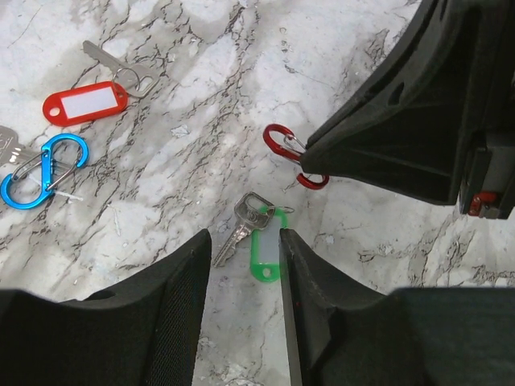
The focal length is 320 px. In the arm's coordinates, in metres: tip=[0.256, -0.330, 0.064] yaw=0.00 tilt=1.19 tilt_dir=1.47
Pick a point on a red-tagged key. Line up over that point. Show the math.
Red-tagged key: at (86, 104)
Going straight down, the gripper lands at: (229, 250)
Gap right in the picture: about -0.092 m
Gap up in the picture: about 0.087 m
Picture right, in the arm's axes = (cos(yaw), sin(yaw)) = (cos(0.00), sin(0.00)) = (1.000, 0.000)
Picture up, in the arm's axes = (-sin(yaw), cos(yaw)) = (0.000, 1.000)
Move = gap right * picture right + gap up * picture up = -0.092 * (1.000, 0.000) + 0.087 * (0.000, 1.000) = (-0.092, 0.087) m
New position = tip + move = (0.256, -0.330) + (-0.092, 0.087) = (0.164, -0.243) m
Length of the move = sqrt((-0.092)^2 + 0.087^2) = 0.127 m
Lined up before the move (within 0.02 m)? 0.127 >= 0.02, so no
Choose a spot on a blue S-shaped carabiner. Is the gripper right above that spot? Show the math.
Blue S-shaped carabiner: at (47, 149)
Going straight down, the gripper lands at: (229, 250)
Gap right in the picture: about -0.107 m
Gap up in the picture: about 0.053 m
Picture right, in the arm's axes = (cos(yaw), sin(yaw)) = (cos(0.00), sin(0.00)) = (1.000, 0.000)
Picture up, in the arm's axes = (-sin(yaw), cos(yaw)) = (0.000, 1.000)
Move = gap right * picture right + gap up * picture up = -0.107 * (1.000, 0.000) + 0.053 * (0.000, 1.000) = (-0.107, 0.053) m
New position = tip + move = (0.256, -0.330) + (-0.107, 0.053) = (0.149, -0.277) m
Length of the move = sqrt((-0.107)^2 + 0.053^2) = 0.119 m
Lined up (within 0.02 m)? 0.119 >= 0.02, so no
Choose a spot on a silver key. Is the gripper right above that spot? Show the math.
Silver key: at (131, 78)
Going straight down, the gripper lands at: (229, 250)
Gap right in the picture: about -0.068 m
Gap up in the picture: about 0.109 m
Picture right, in the arm's axes = (cos(yaw), sin(yaw)) = (cos(0.00), sin(0.00)) = (1.000, 0.000)
Picture up, in the arm's axes = (-sin(yaw), cos(yaw)) = (0.000, 1.000)
Move = gap right * picture right + gap up * picture up = -0.068 * (1.000, 0.000) + 0.109 * (0.000, 1.000) = (-0.068, 0.109) m
New position = tip + move = (0.256, -0.330) + (-0.068, 0.109) = (0.188, -0.221) m
Length of the move = sqrt((-0.068)^2 + 0.109^2) = 0.128 m
Lined up (within 0.02 m)? 0.128 >= 0.02, so no
